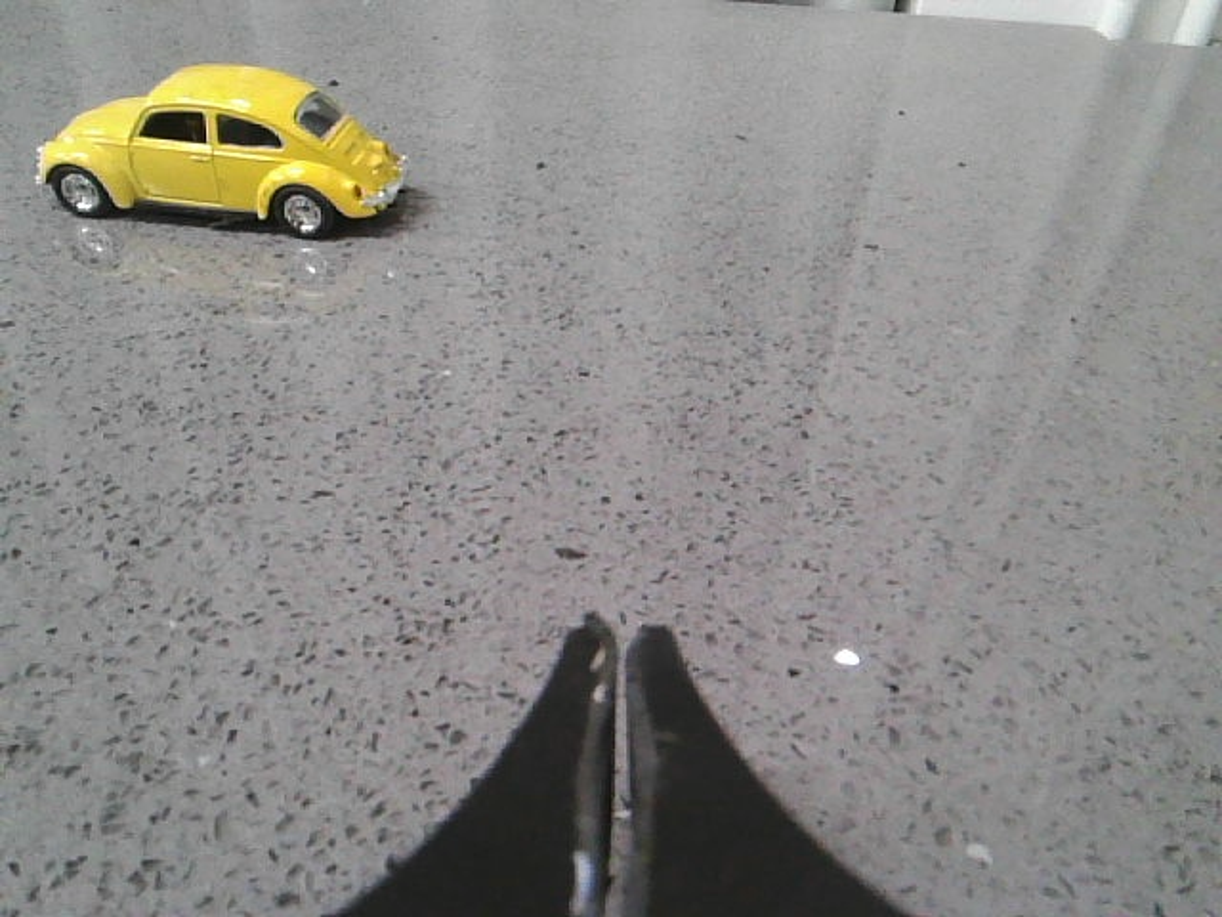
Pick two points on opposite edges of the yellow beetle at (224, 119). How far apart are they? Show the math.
Actual size ≈ 4.5 cm
Edge pixels: (216, 211), (229, 66)
Size in pixels = √((229 − 216)² + (211 − 66)²) = 146 px
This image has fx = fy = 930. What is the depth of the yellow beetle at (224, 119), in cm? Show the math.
Distance = focal length × actual size / size in pixels = 930 × 4.5 / 146 = 28.7 cm
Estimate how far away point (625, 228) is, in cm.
31.7
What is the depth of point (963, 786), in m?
0.156
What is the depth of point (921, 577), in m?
0.194
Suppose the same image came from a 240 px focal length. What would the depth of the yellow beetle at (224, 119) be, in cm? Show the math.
Distance = focal length × actual size / size in pixels = 240 × 4.5 / 146 = 7.4 cm
